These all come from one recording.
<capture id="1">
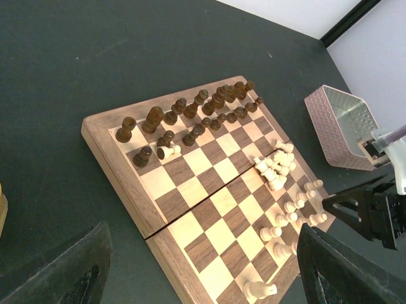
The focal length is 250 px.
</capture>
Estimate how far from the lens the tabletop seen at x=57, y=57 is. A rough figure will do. 308 millimeters.
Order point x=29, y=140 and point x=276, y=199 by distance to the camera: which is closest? Point x=29, y=140.
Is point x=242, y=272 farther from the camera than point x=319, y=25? No.
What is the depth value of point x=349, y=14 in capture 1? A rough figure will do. 762 millimeters.
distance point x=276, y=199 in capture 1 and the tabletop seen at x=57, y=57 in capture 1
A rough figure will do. 343 millimeters.
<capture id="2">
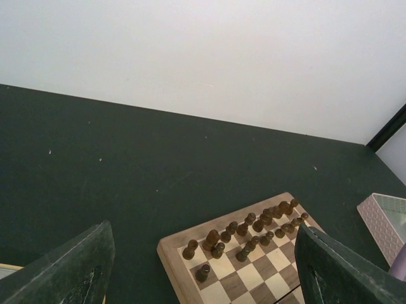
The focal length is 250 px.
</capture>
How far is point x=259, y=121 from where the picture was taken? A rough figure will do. 750 millimeters.
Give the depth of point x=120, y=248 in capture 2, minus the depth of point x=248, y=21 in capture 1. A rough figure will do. -255 millimeters.
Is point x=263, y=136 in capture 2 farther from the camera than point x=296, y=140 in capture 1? Yes.
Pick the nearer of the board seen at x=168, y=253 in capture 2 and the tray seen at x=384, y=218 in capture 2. The board.
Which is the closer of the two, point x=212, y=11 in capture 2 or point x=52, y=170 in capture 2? Point x=52, y=170 in capture 2.
